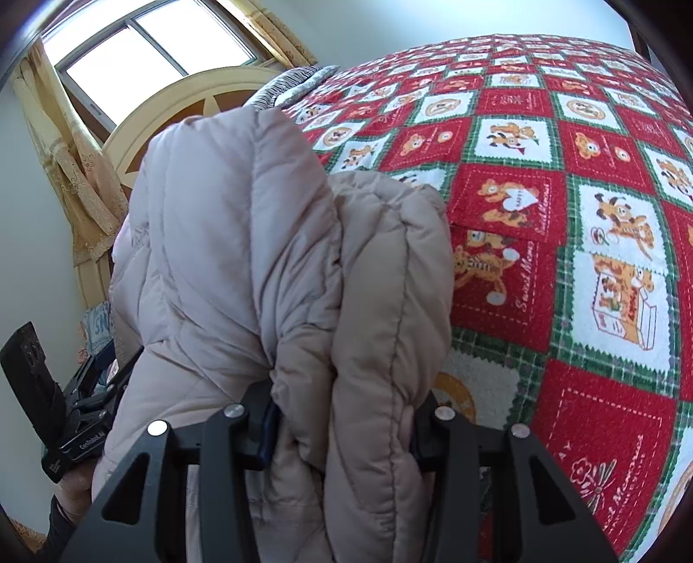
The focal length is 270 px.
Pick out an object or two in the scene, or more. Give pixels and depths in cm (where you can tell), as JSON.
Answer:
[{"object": "jacket", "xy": [268, 269], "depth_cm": 9.2}, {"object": "bedspread", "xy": [562, 216]}]

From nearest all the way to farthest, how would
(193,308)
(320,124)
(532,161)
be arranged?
(193,308) → (532,161) → (320,124)

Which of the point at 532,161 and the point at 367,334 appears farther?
the point at 532,161

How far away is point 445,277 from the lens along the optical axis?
86 mm

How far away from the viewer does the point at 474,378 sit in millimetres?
116

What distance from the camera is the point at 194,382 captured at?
0.339 feet

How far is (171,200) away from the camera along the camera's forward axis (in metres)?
0.103

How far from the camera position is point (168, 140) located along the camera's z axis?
0.345ft

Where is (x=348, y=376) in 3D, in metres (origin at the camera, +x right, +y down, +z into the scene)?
(0.003, 0.023, 0.075)

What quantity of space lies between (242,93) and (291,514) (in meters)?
1.720

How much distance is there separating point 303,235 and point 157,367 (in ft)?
0.330

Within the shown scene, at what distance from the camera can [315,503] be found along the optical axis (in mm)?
65

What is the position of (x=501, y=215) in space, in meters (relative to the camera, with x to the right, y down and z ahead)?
(0.109, -0.054, 0.147)

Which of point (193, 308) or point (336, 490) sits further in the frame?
point (193, 308)

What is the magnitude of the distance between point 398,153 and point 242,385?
0.264 m

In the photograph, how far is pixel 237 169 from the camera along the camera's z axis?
0.303 ft

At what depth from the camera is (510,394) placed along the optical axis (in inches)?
3.97

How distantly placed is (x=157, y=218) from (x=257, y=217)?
0.069 m
